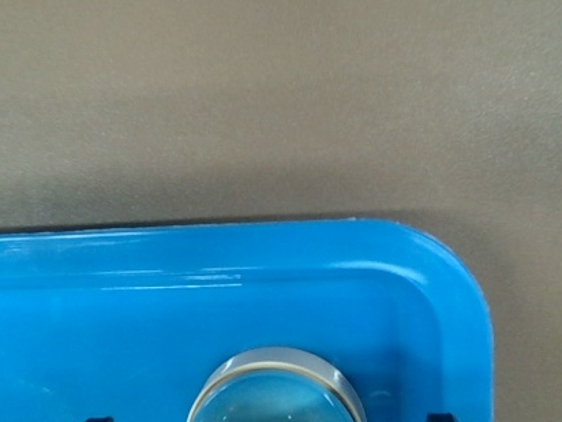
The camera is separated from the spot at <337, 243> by 0.148 metres.
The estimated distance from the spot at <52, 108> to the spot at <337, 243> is 0.114 metres.
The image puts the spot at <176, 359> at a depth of 0.190 metres.
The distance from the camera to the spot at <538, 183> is 0.170 metres.
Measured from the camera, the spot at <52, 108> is 0.190 metres away.
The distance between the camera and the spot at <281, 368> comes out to 0.166 metres.
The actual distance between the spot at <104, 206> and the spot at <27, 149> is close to 0.034 metres.
